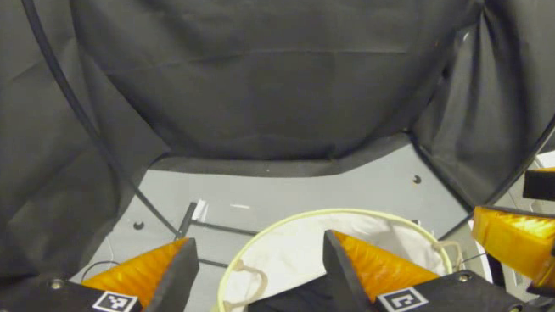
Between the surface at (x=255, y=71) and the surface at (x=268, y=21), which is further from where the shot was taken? surface at (x=255, y=71)
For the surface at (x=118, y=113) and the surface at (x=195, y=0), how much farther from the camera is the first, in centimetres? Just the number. 24.2
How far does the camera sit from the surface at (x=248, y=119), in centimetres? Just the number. 101.0
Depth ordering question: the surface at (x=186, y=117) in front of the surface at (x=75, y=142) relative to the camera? no
